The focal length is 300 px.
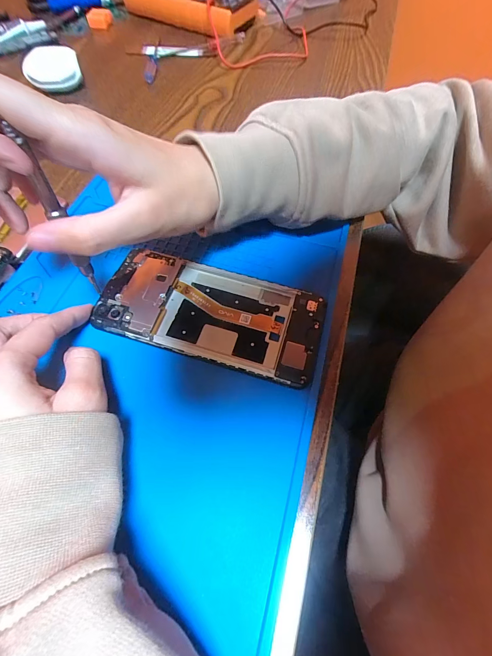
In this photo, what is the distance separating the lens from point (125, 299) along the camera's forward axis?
0.21 m

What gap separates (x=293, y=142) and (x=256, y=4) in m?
0.41

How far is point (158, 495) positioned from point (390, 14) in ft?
2.44

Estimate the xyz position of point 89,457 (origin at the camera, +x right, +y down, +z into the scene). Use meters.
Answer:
(-0.068, 0.056, 0.131)

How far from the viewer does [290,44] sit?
17.18 inches

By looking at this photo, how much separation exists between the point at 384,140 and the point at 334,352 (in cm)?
16.4

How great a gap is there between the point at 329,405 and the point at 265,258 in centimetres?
12.1

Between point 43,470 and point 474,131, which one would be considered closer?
point 43,470

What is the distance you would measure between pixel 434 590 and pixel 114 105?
53.7cm

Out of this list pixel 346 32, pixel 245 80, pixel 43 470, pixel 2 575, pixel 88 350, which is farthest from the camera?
pixel 346 32

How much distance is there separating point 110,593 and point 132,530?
5.1cm

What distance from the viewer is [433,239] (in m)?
0.29

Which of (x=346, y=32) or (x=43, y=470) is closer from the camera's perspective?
(x=43, y=470)

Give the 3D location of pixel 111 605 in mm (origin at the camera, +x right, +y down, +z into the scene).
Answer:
(-43, 89, 97)

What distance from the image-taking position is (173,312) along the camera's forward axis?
20.9 centimetres

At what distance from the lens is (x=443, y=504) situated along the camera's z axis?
249 millimetres

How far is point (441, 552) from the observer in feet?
0.75

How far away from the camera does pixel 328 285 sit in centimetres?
22.9

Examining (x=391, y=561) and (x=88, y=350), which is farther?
(x=391, y=561)

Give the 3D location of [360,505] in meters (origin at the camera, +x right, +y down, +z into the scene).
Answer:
(0.115, 0.179, 0.304)

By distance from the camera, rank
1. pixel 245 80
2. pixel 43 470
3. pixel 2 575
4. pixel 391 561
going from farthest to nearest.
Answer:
pixel 245 80
pixel 391 561
pixel 43 470
pixel 2 575

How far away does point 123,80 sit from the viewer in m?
0.37

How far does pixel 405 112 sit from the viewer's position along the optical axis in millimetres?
234
